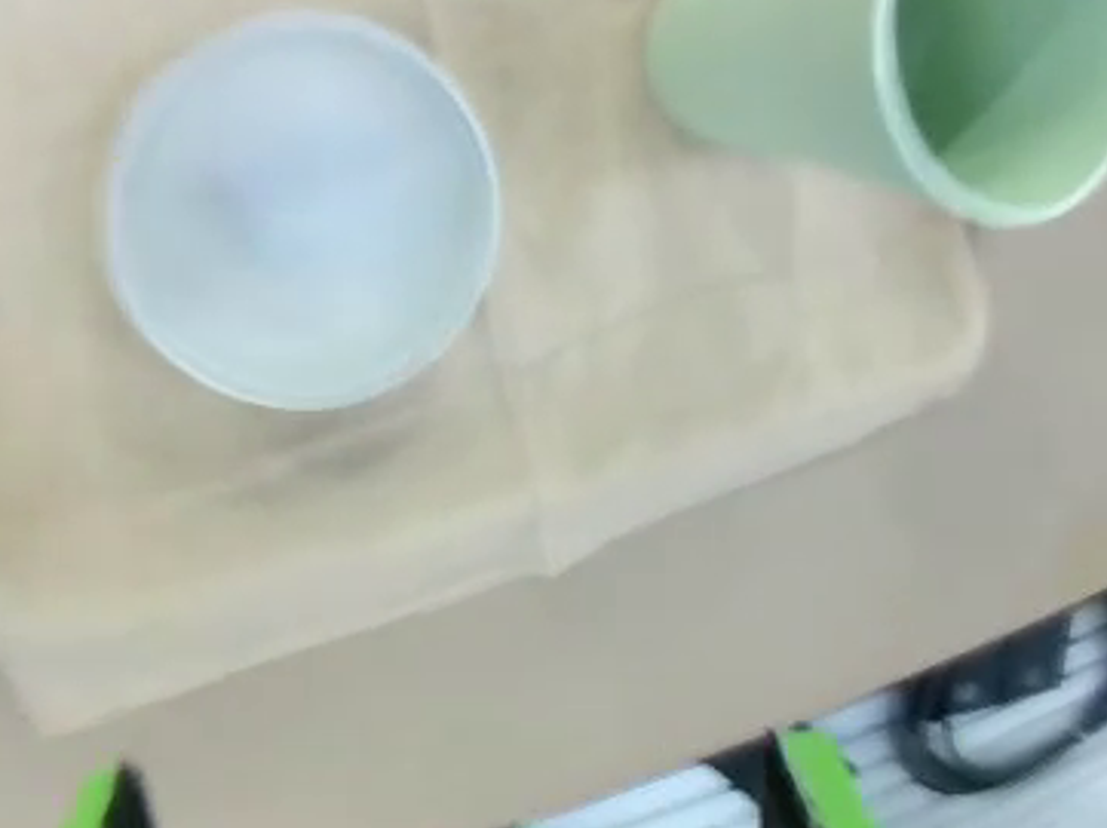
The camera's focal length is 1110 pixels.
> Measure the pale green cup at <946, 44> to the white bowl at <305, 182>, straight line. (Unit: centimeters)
~20.0 cm
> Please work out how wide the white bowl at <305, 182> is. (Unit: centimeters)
~12.1 cm
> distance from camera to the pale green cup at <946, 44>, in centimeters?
~30.0 cm
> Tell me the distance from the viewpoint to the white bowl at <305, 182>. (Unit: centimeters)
~33.7 cm
